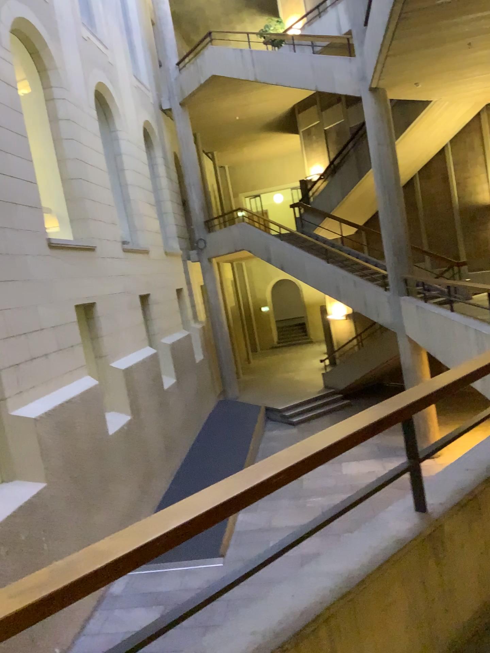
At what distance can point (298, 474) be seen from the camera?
1599 millimetres

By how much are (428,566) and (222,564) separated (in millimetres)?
893

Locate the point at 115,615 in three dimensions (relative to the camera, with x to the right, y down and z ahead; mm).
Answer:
(-307, 704, 1293)

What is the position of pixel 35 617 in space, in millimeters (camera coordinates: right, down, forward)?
(-415, 594, 1082)

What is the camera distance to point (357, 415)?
184 centimetres

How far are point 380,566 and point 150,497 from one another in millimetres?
858

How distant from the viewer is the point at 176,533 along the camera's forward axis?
130 centimetres

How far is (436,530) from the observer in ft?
6.54

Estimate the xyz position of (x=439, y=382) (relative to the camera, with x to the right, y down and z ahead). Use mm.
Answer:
(760, 247, 2115)

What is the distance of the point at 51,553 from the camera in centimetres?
122

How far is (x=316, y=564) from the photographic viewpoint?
5.94 feet

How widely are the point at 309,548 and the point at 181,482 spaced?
0.62 metres

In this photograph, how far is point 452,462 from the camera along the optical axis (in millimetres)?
2389

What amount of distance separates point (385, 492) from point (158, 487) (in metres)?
0.97

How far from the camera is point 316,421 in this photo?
74.6 inches

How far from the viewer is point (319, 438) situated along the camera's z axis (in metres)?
1.70
